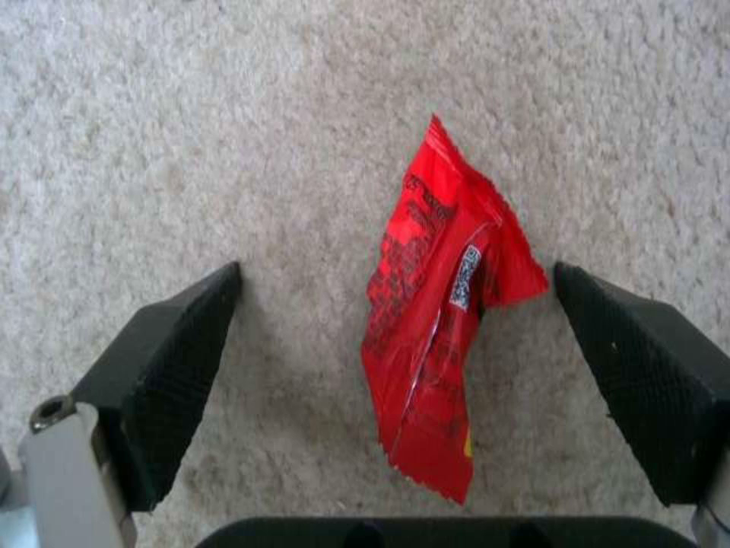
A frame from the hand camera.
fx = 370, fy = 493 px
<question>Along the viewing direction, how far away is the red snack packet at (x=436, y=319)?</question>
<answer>~0.107 m</answer>
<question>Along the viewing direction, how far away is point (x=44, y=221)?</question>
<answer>~0.127 m</answer>
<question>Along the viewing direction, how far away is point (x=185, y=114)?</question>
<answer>~0.132 m</answer>
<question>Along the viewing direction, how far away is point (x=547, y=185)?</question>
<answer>~0.131 m</answer>
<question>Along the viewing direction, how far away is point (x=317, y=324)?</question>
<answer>~0.128 m</answer>
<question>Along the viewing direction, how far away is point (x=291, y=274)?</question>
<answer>~0.128 m</answer>
